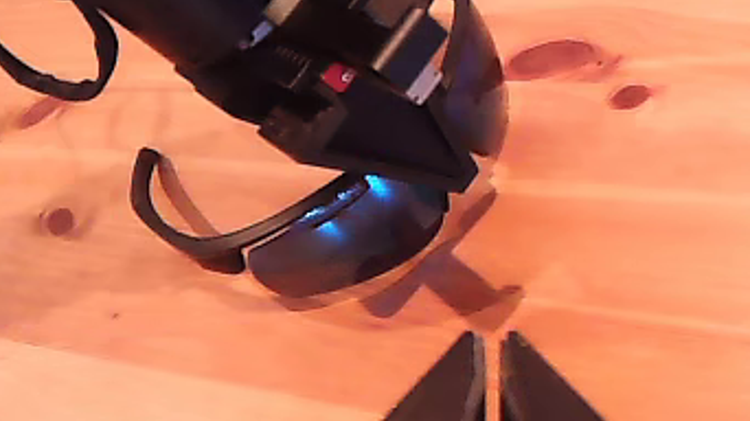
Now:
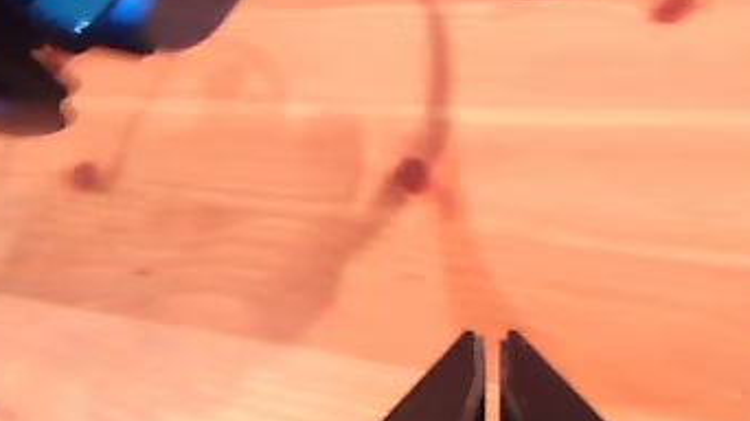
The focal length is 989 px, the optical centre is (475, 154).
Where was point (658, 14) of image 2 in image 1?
[616, 100]
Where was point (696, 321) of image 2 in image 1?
[637, 376]
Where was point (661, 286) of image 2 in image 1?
[606, 343]
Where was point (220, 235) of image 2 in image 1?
[191, 283]
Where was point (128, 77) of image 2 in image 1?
[108, 130]
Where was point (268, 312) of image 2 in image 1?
[233, 356]
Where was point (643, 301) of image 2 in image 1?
[590, 357]
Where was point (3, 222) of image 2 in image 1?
out of view
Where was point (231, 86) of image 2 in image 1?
[211, 144]
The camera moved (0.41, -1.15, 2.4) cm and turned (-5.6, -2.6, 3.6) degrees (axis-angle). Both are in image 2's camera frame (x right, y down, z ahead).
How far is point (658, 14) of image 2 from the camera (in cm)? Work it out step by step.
In image 1: (616, 100)
Lens distortion: small
Corrected for the turn = (616, 100) rotated by (5.6, 2.6, -3.6) degrees = (657, -9)
Shift in y = -9 − 14 = -23 px
Pixels from centre = -9 − 154 = -163 px
Depth = (focal length × move down − pixels from centre × move ahead) / shift = (989 × (-1.15) − (-163) × 2.4) / (-23) = (-1137.35 − (-391.2)) / (-23) = -746.15 / (-23) = 32.4 cm
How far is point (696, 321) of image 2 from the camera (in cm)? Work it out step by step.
In image 1: (637, 376)
Lens distortion: small
Corrected for the turn = (637, 376) rotated by (5.6, 2.6, -3.6) degrees = (691, 266)
Shift in y = 266 − 321 = -55 px
Pixels from centre = 266 − 154 = 112 px
Depth = (focal length × move down − pixels from centre × move ahead) / shift = (989 × (-1.15) − 112 × 2.4) / (-55) = (-1137.35 − 268.8) / (-55) = -1406.15 / (-55) = 25.6 cm
